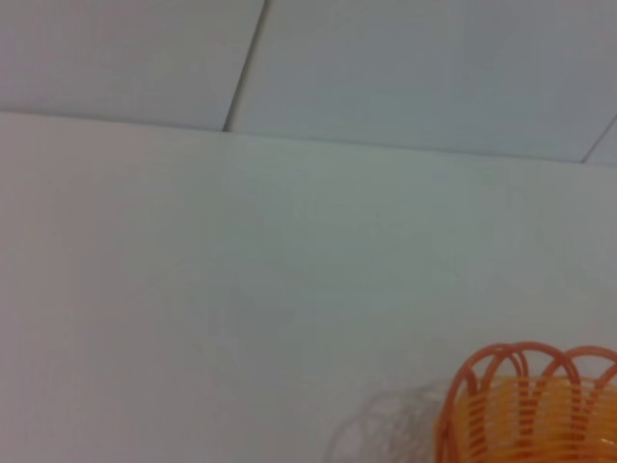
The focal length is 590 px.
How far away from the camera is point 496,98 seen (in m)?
0.457

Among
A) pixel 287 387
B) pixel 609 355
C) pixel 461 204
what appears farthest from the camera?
pixel 461 204

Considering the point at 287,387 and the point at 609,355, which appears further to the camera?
the point at 609,355

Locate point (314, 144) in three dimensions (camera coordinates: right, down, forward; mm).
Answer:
(9, -63, 410)

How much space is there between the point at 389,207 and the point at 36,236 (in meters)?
0.214

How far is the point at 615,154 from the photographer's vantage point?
0.594 meters

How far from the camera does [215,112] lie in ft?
1.182

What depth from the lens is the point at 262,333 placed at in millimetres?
257

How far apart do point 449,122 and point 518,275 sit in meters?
0.140

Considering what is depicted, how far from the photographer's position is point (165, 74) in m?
0.329

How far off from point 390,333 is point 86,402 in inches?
5.70

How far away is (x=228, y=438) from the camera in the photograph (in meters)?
0.212

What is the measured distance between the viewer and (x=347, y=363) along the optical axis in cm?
26.2

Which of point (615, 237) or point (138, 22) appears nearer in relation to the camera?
point (138, 22)

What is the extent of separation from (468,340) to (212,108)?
7.82 inches

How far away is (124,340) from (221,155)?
155 millimetres

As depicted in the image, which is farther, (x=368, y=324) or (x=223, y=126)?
(x=223, y=126)

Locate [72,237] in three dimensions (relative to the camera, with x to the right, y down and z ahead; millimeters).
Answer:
(-100, 2, 259)

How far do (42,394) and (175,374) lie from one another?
47mm

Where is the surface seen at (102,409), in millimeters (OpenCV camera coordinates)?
(-68, 60, 204)

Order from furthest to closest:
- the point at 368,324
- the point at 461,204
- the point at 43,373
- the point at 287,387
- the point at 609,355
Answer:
the point at 461,204 → the point at 609,355 → the point at 368,324 → the point at 287,387 → the point at 43,373

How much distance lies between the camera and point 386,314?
29.7 centimetres

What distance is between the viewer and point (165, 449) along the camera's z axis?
201mm
